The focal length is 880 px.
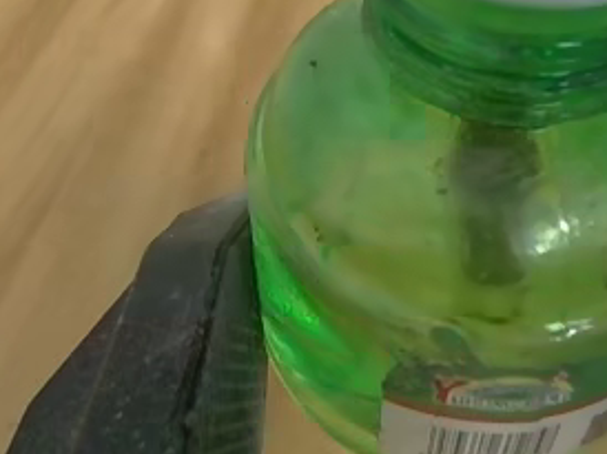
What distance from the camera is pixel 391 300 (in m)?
0.070

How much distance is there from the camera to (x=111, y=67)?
200mm

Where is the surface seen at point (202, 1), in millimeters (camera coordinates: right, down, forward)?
(-24, -54, 210)

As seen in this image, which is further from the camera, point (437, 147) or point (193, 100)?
point (193, 100)

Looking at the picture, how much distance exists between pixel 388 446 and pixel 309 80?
0.034 metres

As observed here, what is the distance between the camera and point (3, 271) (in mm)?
178

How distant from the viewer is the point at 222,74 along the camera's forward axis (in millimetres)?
201

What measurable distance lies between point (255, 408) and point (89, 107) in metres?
0.128

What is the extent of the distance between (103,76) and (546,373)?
0.496ft

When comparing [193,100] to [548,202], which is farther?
[193,100]

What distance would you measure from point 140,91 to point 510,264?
0.474 ft

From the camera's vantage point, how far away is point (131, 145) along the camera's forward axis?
0.191 metres

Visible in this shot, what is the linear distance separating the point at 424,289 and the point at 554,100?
18mm

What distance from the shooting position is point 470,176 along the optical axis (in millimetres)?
67

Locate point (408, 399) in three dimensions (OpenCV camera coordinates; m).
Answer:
(0.009, 0.014, 0.075)

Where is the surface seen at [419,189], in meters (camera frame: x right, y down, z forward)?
(0.009, -0.003, 0.068)

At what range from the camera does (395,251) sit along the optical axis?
69 mm

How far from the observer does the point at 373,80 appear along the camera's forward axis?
0.225 feet

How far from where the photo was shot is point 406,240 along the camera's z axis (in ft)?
0.226

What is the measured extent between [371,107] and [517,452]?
0.112 feet
